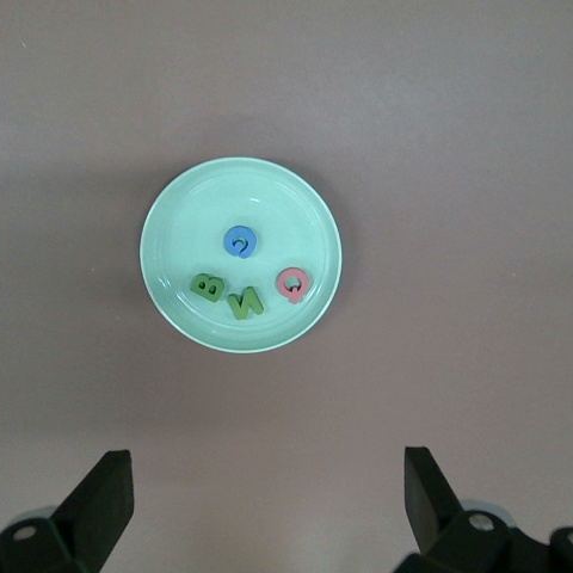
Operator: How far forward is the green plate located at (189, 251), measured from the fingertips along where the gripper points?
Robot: 0.320 metres
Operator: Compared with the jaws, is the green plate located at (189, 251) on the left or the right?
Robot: left
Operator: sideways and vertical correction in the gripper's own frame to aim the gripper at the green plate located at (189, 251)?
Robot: left: 0.099 metres and up: 0.061 metres
